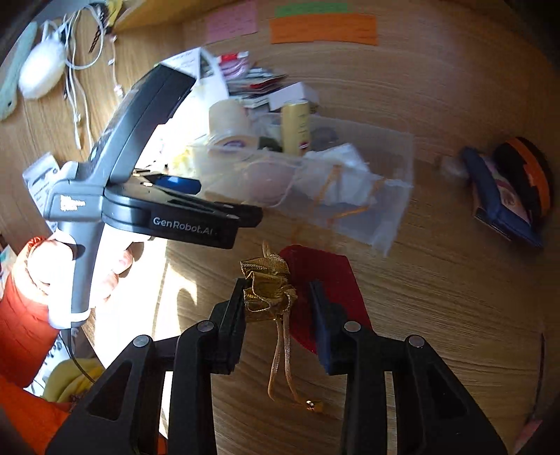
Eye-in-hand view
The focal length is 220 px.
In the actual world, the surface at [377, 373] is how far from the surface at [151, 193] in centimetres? 14.3 centimetres.
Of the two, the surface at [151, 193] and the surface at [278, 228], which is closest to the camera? The surface at [151, 193].
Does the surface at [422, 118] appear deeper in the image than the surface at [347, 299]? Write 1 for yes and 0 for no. 1
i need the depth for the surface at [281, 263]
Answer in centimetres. 11.9 centimetres.
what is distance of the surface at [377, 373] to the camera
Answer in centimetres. 5.2 centimetres.
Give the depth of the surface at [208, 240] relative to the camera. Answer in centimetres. 13.0 centimetres.
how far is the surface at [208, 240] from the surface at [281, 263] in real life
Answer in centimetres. 4.8 centimetres.
